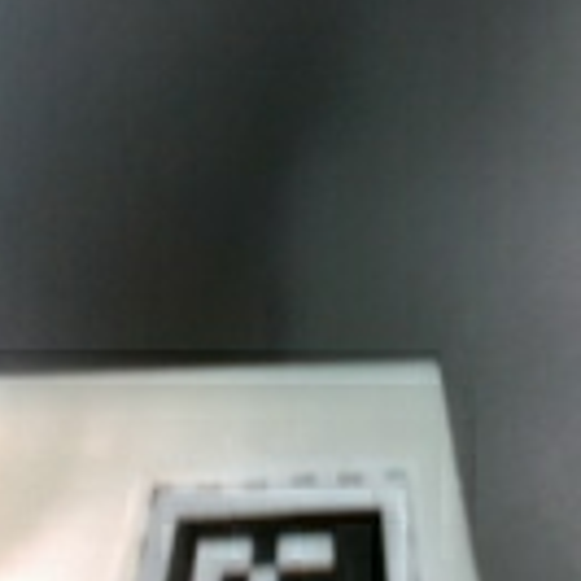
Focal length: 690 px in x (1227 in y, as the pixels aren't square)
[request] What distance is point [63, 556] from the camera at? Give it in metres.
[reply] Looks like 0.089 metres.
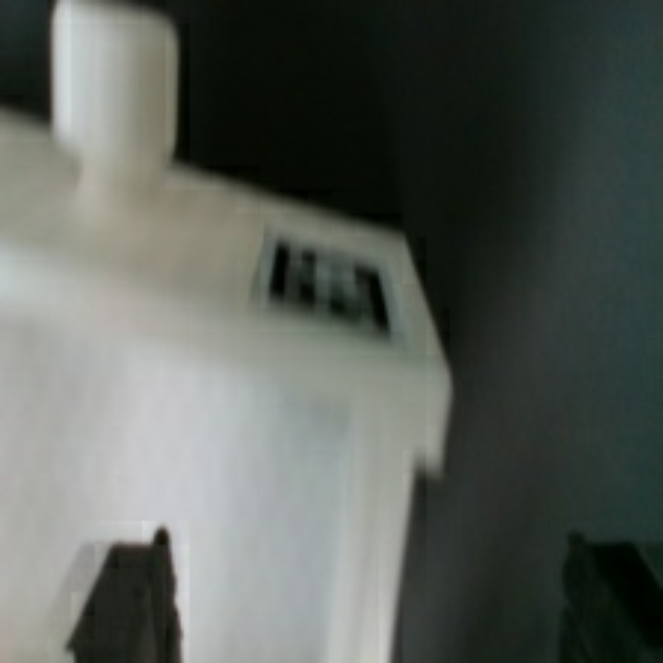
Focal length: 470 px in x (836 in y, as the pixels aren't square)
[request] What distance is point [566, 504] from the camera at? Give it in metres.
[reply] Looks like 0.121 metres.
